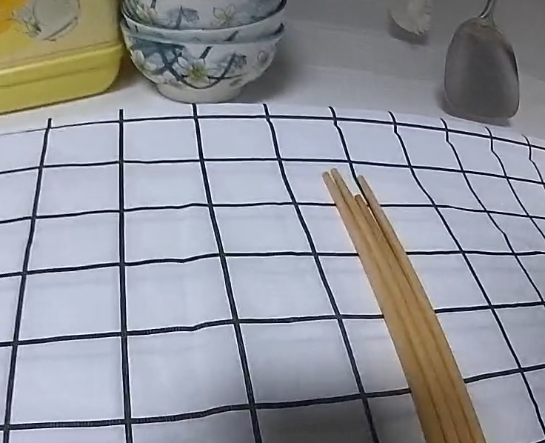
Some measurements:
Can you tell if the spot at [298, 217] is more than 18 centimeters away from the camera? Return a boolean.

true

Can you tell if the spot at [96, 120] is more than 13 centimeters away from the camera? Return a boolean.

true

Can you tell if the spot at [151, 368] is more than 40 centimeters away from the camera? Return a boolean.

false

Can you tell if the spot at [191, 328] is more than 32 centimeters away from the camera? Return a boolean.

false

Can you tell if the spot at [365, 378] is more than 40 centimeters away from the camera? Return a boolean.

false

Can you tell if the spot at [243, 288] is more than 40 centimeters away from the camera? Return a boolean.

false

